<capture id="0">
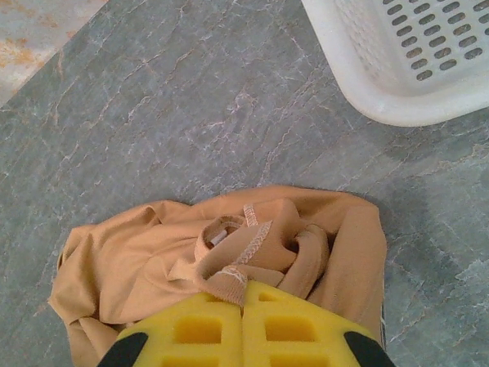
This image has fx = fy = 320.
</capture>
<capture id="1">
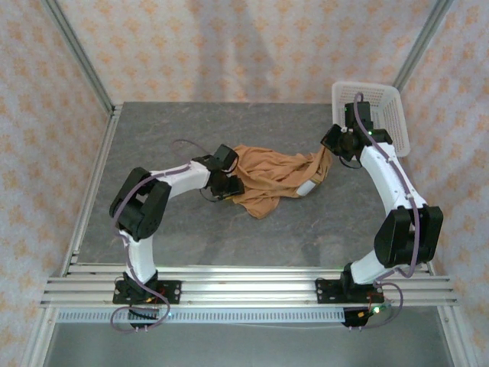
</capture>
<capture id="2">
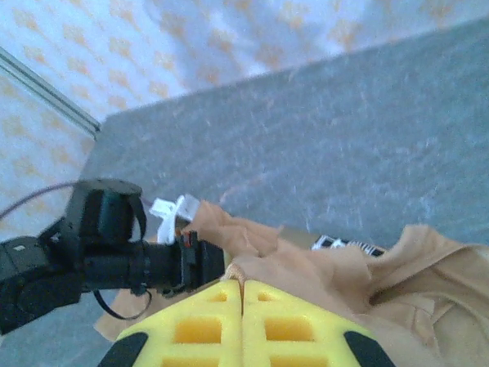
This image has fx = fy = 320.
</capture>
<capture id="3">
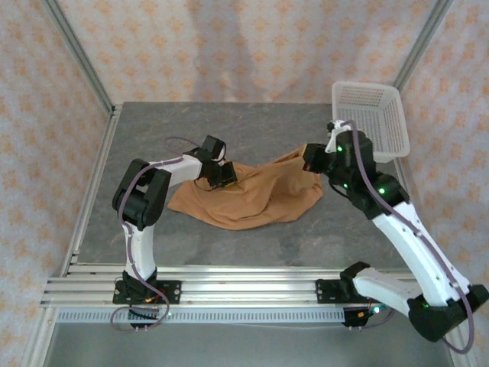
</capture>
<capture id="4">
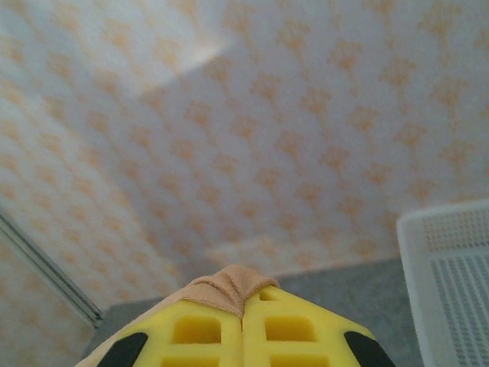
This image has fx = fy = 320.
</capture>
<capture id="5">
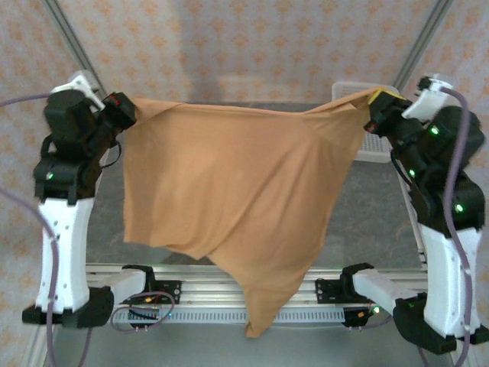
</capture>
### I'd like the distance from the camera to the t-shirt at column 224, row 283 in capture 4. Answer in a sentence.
Measured from the camera, the t-shirt at column 224, row 283 in capture 4 is 86mm away.

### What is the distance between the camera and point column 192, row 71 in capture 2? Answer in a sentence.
Relative to the camera, point column 192, row 71 in capture 2 sits at a depth of 677mm.

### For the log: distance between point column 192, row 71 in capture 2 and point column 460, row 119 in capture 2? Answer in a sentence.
The direct distance between point column 192, row 71 in capture 2 and point column 460, row 119 in capture 2 works out to 498mm.

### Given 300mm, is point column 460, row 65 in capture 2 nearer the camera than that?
Nope.

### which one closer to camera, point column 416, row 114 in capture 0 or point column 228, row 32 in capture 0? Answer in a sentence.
For point column 416, row 114 in capture 0 versus point column 228, row 32 in capture 0, closer to the camera is point column 416, row 114 in capture 0.

